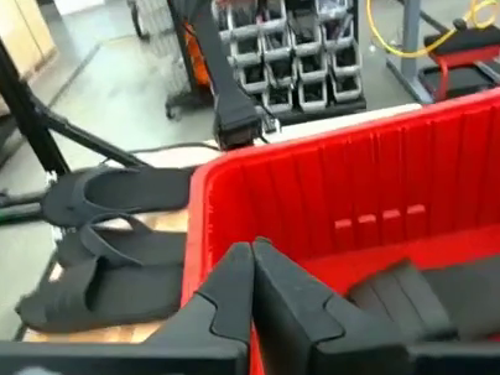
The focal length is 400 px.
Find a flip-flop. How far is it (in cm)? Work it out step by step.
Pixel: (93, 193)
Opposite edges: (114, 167), (122, 212)
Size in the image = sqrt((122 - 114)^2 + (212 - 167)^2) = 46 px
Real size: about 8.6 cm
Depth = focal length * real size / size in the image = 400 * 8.6 / 46 = 74.8 cm
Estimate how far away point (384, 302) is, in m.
0.444
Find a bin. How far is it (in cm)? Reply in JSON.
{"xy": [462, 181], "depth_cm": 49.0}
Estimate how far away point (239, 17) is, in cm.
213.9
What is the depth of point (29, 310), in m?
0.604
